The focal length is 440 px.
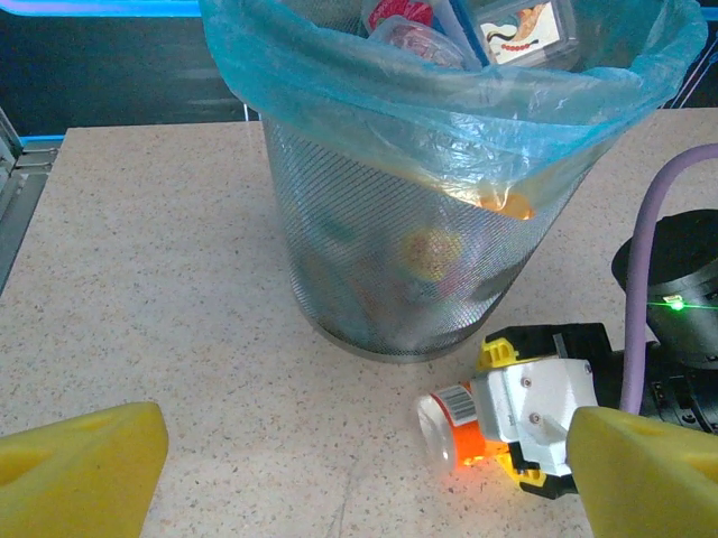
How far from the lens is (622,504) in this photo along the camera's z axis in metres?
0.075

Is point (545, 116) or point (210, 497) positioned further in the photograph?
point (210, 497)

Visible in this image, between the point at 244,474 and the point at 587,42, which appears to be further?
the point at 244,474

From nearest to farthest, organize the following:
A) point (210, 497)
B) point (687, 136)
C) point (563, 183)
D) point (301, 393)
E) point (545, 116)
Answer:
point (545, 116) < point (563, 183) < point (210, 497) < point (301, 393) < point (687, 136)

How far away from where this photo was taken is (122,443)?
0.079m

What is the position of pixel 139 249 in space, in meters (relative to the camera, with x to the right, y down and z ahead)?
(-0.232, -0.020, 0.460)

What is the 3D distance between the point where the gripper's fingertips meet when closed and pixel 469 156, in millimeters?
116

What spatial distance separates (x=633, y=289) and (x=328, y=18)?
294 millimetres

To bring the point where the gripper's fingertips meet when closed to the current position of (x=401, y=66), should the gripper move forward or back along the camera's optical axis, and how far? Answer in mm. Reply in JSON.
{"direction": "forward", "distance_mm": 69}

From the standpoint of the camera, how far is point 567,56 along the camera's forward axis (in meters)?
0.291

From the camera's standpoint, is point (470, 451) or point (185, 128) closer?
point (470, 451)

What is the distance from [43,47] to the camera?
19.87 inches

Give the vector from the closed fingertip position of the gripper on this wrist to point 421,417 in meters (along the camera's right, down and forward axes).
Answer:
(0.048, 0.085, 0.255)

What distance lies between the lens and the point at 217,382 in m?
0.376

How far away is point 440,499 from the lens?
0.331 meters

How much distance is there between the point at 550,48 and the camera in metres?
0.283

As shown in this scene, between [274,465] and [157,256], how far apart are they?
0.251 m

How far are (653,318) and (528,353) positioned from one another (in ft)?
0.328

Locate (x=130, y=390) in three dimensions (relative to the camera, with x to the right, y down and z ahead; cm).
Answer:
(-19.2, 10.3, 36.5)

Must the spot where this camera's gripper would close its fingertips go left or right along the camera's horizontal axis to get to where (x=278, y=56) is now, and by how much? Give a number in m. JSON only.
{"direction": "left", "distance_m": 0.034}

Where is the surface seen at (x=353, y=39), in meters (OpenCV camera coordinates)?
(-0.002, -0.089, 0.168)

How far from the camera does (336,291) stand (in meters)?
0.321

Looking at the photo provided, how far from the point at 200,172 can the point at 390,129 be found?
17.10 inches

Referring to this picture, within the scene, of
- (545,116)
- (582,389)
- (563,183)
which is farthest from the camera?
(582,389)

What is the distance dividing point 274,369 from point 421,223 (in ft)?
0.722

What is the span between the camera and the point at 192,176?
53.7cm

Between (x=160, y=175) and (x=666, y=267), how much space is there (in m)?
0.523
